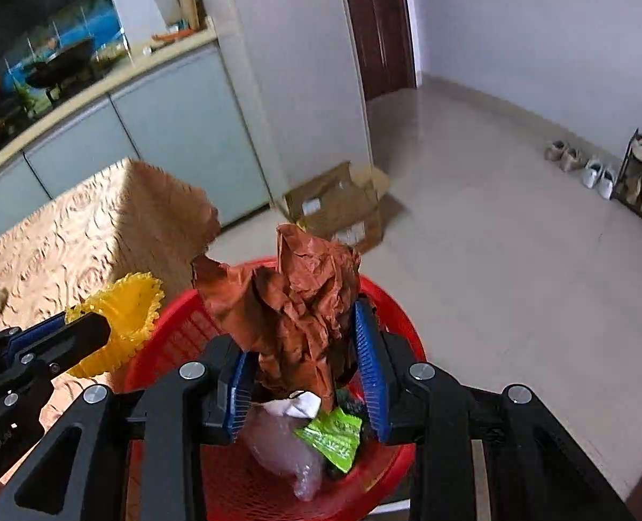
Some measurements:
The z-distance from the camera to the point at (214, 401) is 2.8 inches.
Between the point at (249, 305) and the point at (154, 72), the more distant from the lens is the point at (154, 72).
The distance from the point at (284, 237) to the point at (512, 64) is 74.6 inches.
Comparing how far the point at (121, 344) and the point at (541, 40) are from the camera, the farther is the point at (541, 40).
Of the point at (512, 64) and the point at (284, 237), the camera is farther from the point at (512, 64).
